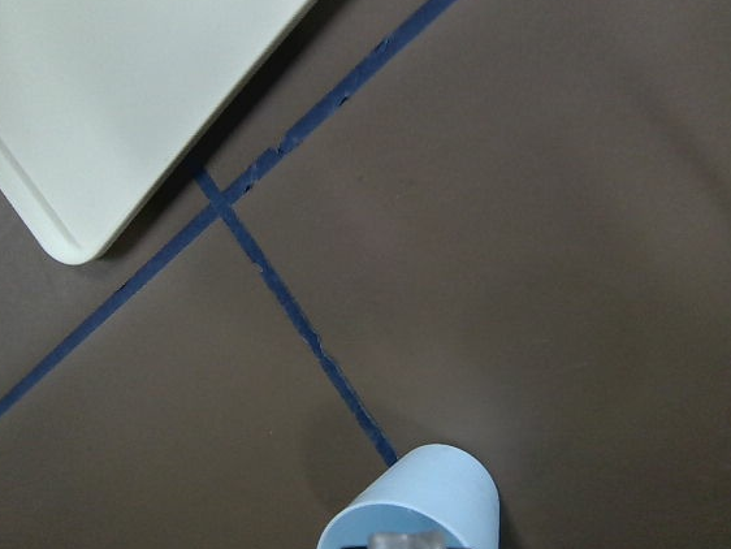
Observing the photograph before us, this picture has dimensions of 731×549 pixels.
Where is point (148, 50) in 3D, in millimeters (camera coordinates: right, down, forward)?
(-128, -133, 350)

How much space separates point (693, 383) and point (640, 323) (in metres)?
0.035

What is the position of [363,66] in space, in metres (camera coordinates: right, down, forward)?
(-0.001, -0.107, 0.307)

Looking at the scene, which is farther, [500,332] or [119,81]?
[119,81]

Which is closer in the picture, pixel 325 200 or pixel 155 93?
pixel 325 200

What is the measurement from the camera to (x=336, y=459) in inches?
13.72

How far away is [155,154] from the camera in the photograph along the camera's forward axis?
359 mm

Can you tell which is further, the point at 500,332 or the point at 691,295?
the point at 500,332

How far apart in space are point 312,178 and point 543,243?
0.126 metres

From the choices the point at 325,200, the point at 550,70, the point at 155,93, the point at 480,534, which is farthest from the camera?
the point at 155,93

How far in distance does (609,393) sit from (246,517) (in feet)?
0.757

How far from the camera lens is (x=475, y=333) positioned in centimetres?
30.8

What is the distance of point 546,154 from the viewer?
282mm

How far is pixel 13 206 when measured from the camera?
15.71 inches

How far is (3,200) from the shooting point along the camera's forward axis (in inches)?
16.30

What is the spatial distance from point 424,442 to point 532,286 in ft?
0.340

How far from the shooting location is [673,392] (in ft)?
0.915

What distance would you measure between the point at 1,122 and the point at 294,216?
9.06 inches

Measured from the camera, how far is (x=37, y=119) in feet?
1.282

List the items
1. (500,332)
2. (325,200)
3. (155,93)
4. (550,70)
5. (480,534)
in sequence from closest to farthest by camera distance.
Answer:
(480,534)
(550,70)
(500,332)
(325,200)
(155,93)

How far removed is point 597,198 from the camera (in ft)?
0.910

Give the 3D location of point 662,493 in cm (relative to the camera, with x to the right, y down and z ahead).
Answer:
(14.0, 10.3, 28.7)

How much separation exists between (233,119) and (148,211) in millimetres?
83
